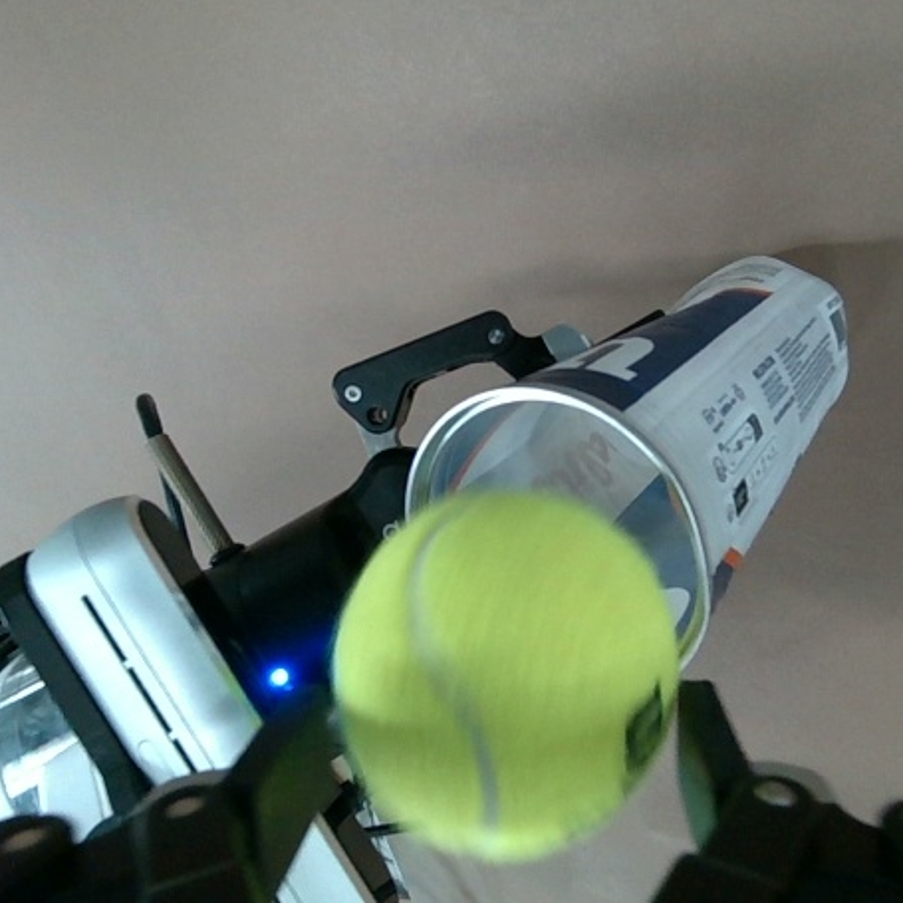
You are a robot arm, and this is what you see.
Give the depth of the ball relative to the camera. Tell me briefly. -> About 13.0 centimeters.
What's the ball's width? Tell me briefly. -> About 6.3 centimeters, judging by the image.
